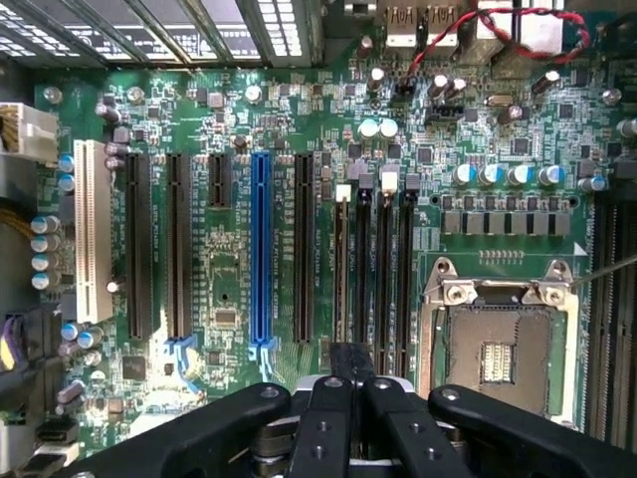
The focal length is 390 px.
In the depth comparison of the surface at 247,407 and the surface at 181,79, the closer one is the surface at 247,407.
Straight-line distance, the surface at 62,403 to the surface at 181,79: 17 centimeters.
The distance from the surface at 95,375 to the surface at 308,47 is 19 centimeters.
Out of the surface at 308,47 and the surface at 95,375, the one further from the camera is the surface at 95,375.
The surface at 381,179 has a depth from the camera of 18 centimeters.
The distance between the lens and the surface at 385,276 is 19 centimeters.
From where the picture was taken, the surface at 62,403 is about 19 centimeters away.
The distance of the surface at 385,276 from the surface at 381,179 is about 5 centimeters.
